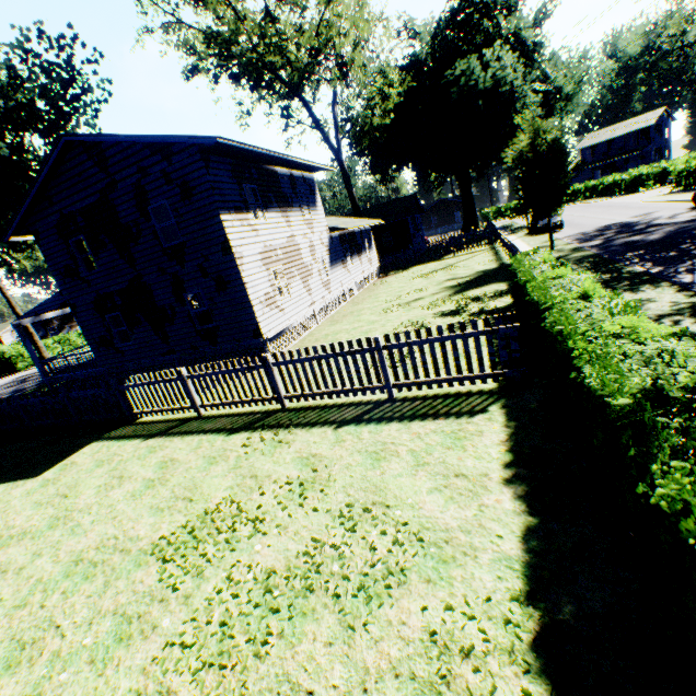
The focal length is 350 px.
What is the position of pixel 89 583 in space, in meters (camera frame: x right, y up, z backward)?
(-4.05, -3.70, -5.45)

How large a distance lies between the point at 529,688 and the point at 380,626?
4.66ft

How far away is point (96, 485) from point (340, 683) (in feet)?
26.0

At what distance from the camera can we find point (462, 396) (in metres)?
7.82

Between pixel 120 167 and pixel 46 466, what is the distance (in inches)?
426

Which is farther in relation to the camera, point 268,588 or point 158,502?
point 158,502

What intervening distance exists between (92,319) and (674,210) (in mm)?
35204

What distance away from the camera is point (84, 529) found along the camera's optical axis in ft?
22.6

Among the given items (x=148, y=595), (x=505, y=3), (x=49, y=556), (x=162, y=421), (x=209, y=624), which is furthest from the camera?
(x=505, y=3)

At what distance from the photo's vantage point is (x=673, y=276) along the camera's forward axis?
37.8 feet

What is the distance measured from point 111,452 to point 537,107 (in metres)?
52.0

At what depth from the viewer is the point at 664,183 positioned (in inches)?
1605

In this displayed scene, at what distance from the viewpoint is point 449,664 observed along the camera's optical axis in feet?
10.7

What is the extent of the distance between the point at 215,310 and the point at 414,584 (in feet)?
42.1

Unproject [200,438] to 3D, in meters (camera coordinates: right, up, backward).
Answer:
(-3.98, -2.45, -9.43)

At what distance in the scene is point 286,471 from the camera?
6.92 meters

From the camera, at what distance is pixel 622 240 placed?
18857mm

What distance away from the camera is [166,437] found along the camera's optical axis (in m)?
10.1

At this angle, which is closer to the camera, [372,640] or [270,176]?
[372,640]

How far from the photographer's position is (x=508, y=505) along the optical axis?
15.6 feet

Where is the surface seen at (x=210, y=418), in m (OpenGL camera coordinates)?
(-4.16, -2.15, -10.57)

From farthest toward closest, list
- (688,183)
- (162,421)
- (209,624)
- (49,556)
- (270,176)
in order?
(688,183), (270,176), (162,421), (49,556), (209,624)

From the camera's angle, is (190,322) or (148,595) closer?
(148,595)
